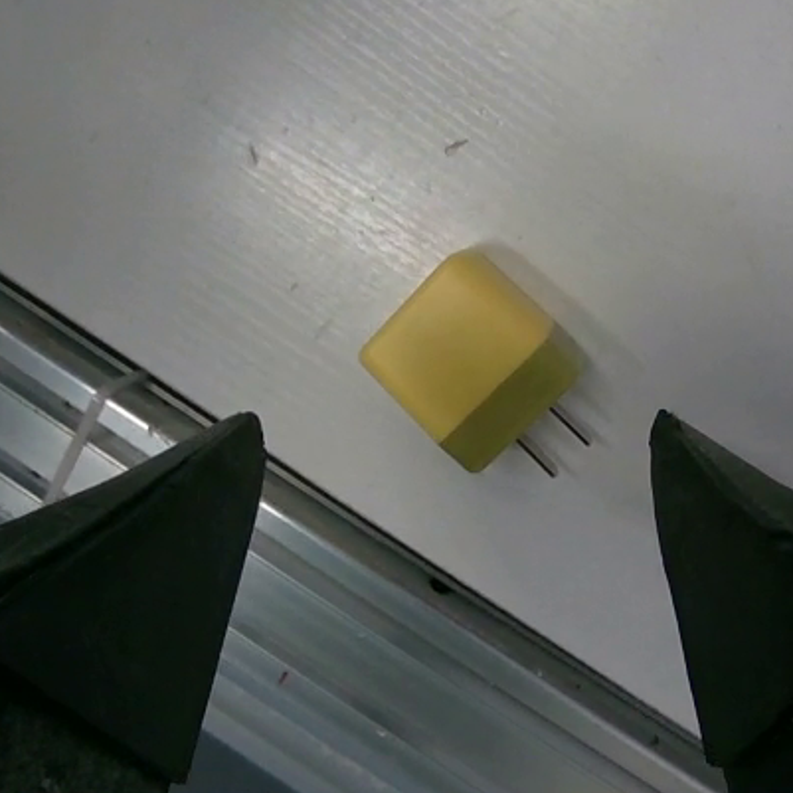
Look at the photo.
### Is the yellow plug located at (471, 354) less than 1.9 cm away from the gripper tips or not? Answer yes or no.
No.

